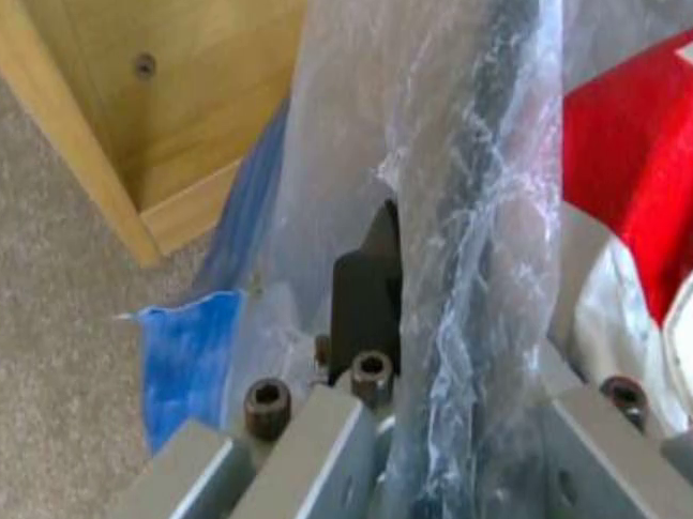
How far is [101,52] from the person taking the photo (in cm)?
33.5

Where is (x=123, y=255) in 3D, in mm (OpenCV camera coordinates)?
(-167, -3, 394)

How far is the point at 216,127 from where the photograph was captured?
341 mm

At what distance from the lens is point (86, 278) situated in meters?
0.387

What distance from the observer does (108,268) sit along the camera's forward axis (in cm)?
39.1

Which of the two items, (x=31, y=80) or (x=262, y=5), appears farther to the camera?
(x=262, y=5)

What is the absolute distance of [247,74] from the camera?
1.165ft

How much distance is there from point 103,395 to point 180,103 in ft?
0.548

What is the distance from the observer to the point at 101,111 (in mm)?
328

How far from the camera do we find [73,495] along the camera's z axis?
36.2 centimetres

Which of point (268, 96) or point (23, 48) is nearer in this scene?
point (23, 48)

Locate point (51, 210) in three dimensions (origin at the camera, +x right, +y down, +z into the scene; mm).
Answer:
(-219, -28, 390)

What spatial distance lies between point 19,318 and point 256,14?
0.769ft

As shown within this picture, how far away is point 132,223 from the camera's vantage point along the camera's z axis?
1.055 feet

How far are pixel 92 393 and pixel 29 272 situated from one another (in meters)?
0.081

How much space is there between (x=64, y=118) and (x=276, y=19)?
0.201 m

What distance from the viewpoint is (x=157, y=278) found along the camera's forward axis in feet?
1.298

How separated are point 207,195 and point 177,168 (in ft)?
0.088

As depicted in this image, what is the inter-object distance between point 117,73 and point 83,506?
0.222 meters

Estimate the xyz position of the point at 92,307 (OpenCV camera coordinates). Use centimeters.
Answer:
(-18.5, 2.6, 38.4)

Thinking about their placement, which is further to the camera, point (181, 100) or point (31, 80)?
point (181, 100)
